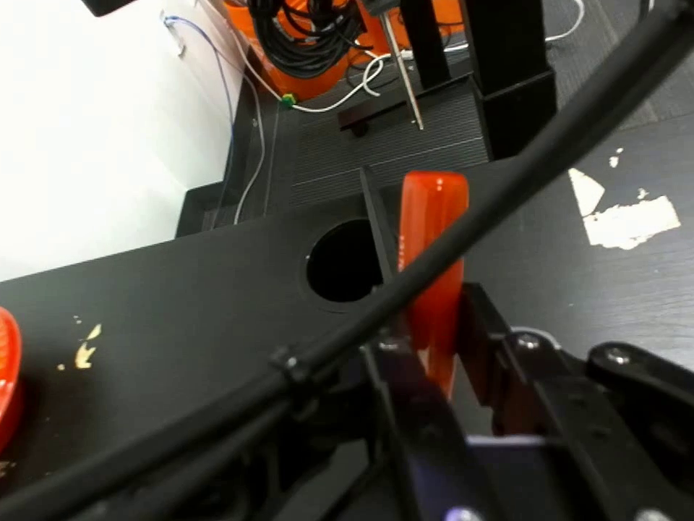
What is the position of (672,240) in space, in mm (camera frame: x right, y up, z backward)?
(188, 11, -313)

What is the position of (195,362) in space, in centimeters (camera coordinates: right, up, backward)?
(-11.2, -7.5, -38.6)

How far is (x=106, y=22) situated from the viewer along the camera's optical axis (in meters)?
1.25

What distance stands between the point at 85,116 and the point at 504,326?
49.64 inches

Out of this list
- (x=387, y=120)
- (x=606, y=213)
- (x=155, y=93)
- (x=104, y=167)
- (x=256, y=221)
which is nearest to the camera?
(x=606, y=213)

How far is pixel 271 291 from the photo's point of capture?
39.7cm

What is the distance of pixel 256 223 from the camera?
0.44 metres

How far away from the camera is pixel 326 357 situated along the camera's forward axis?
11.7 centimetres

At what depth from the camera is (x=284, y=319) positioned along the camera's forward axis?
380 millimetres

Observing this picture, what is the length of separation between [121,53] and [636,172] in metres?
1.28

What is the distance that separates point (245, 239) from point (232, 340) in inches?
3.62

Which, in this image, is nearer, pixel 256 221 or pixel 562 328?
pixel 562 328

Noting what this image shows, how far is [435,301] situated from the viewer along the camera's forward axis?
0.16 m

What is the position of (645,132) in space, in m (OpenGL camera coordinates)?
(0.198, 0.085, -0.360)

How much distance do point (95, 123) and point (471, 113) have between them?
93.5 cm

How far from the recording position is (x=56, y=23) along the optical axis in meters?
1.13

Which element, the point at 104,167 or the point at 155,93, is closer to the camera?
the point at 104,167

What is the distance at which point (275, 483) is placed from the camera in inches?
4.11

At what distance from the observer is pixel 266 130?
67.45 inches

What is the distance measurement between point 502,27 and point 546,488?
1.696 ft

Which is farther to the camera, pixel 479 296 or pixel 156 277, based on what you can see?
pixel 156 277

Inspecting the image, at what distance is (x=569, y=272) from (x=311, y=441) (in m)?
0.25

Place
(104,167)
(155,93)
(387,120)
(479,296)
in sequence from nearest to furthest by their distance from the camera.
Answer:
(479,296)
(104,167)
(155,93)
(387,120)
